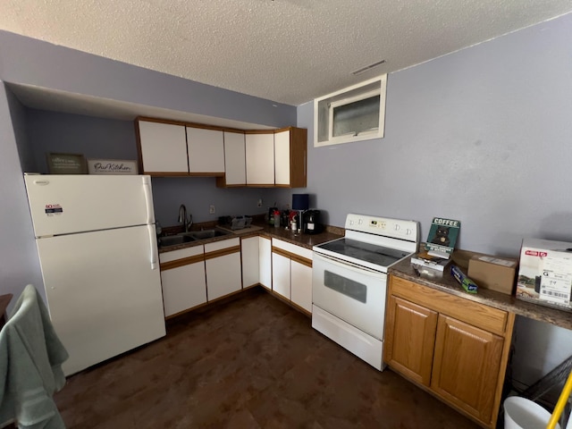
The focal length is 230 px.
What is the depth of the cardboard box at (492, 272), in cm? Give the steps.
Opposite edges: (467, 270), (515, 278)
True size ≈ 29.2 cm
Size in pixels = √((515 − 467)² + (278 − 270)²) = 49 px
Distance from the camera = focal length × true size ÷ size in pixels = 230 × 29.2 ÷ 49 = 137.1 cm
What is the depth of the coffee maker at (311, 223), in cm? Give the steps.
Opposite edges: (312, 209), (312, 234)
True size ≈ 29.3 cm
Size in pixels = 234 − 209 = 25 px
Distance from the camera = focal length × true size ÷ size in pixels = 230 × 29.3 ÷ 25 = 269.6 cm
